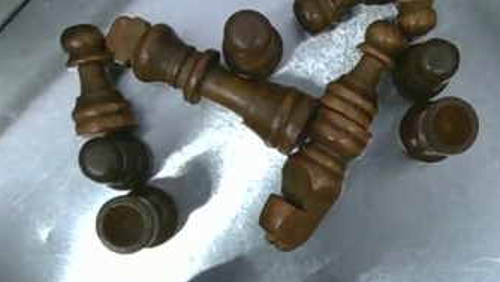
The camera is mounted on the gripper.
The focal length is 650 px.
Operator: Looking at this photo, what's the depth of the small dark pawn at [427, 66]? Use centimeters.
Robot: It's about 15.5 centimeters away.
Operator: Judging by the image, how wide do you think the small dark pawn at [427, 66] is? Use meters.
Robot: The small dark pawn at [427, 66]: about 0.014 meters.
